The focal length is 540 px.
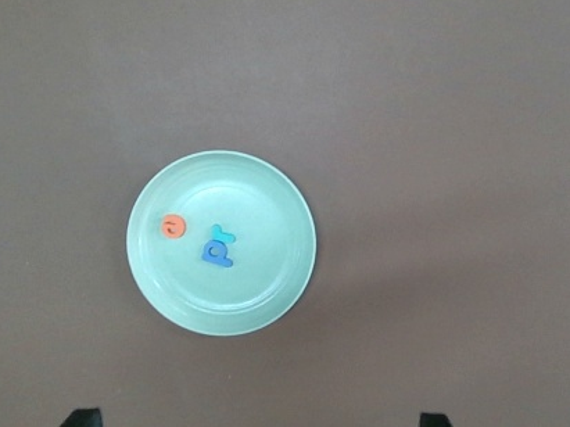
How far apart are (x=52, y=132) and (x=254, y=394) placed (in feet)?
1.198

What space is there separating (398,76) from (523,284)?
0.890 ft

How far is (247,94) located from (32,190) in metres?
0.255

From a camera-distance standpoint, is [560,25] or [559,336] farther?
[559,336]

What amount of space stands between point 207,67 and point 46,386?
40.3cm

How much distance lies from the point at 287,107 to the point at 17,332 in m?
0.393

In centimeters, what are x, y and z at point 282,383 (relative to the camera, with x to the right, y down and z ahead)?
(-0.3, 19.5, 61.1)

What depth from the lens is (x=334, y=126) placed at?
22.68 inches

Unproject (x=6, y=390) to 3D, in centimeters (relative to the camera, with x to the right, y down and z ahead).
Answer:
(-32.0, 20.3, 61.5)

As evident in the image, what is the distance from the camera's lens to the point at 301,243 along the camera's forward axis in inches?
22.69

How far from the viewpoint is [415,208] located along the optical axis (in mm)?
586

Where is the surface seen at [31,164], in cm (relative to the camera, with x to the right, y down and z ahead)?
(-27.2, -5.3, 58.4)

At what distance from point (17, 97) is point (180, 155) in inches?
7.15

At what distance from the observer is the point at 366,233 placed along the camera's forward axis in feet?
1.934

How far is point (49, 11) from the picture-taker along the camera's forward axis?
566mm

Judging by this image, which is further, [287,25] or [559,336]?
[559,336]

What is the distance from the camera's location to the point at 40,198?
23.18 inches

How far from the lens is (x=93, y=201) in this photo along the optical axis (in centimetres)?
58.8

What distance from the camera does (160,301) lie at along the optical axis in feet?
1.915

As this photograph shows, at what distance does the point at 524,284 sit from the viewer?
0.594 metres

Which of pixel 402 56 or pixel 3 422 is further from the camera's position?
pixel 3 422
